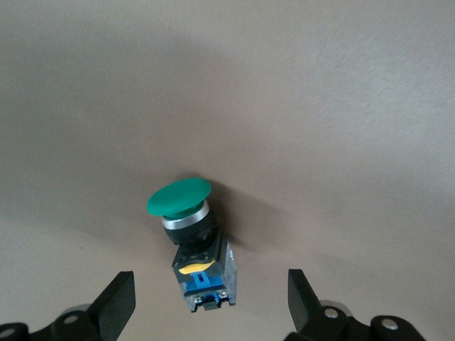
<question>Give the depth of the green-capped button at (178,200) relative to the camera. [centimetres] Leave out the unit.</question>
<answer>15.4</answer>
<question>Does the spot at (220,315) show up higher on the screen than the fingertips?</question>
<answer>no</answer>
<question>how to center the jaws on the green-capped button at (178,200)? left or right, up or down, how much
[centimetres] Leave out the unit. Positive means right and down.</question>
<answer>(-1.9, -4.8)</answer>
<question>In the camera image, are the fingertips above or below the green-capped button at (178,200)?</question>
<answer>below</answer>
